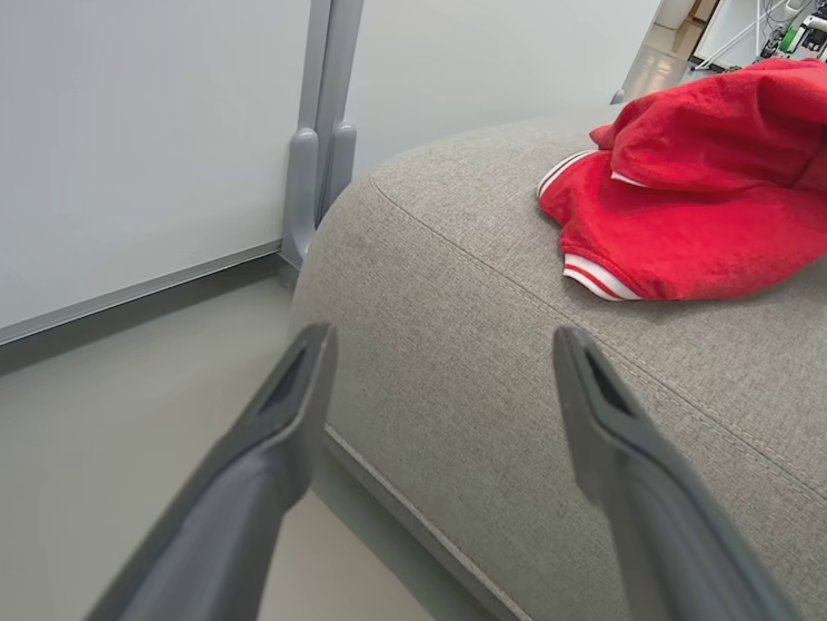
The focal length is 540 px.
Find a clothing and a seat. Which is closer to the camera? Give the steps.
Clothing: at (727, 196), depth ≈ 33.3 cm
Seat: at (773, 430), depth ≈ 29.4 cm
Comparison: 29.4 < 33.3
Closer: seat
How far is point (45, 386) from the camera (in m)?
0.563
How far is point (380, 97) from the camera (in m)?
0.743
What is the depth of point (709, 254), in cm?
31.9
